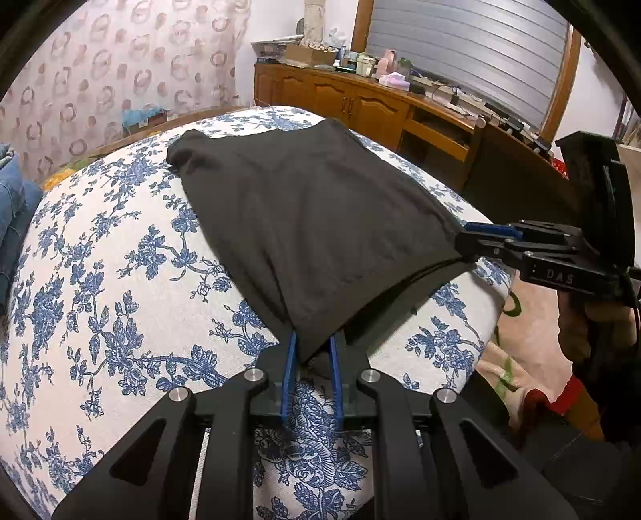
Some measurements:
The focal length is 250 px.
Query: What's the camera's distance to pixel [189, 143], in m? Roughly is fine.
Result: 0.21m.
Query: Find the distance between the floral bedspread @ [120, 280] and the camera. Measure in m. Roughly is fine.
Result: 0.13m.
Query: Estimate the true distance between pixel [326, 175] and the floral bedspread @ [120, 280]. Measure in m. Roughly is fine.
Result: 0.19m.
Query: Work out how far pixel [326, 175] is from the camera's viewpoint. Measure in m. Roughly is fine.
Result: 0.21m.
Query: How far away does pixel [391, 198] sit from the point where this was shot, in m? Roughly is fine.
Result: 0.20m.
